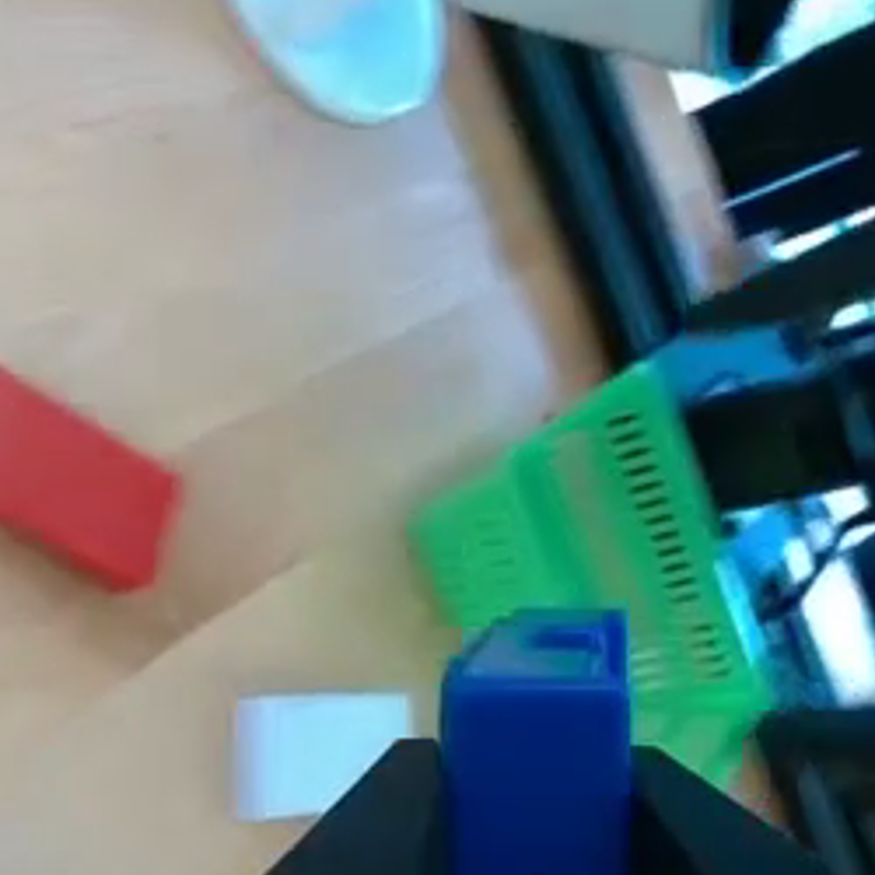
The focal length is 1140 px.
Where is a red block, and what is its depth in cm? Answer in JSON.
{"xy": [36, 474], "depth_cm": 27.8}
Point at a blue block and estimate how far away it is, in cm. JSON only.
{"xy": [533, 729], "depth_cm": 9.3}
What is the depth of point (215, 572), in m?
0.335
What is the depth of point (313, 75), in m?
0.387
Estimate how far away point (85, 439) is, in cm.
28.9
